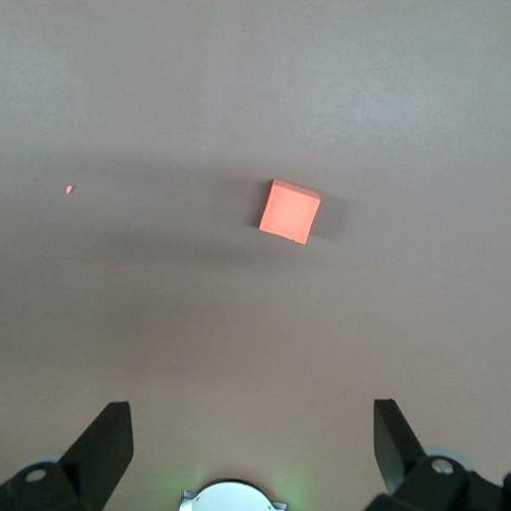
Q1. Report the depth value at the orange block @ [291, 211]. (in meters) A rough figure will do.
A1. The depth is 0.52 m.

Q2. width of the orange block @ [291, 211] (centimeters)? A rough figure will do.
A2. Best guess: 6 cm.

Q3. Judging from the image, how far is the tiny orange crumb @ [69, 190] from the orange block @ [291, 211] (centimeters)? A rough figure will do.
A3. Around 32 cm.

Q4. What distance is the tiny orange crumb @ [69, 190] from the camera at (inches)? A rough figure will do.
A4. Maybe 23 in.

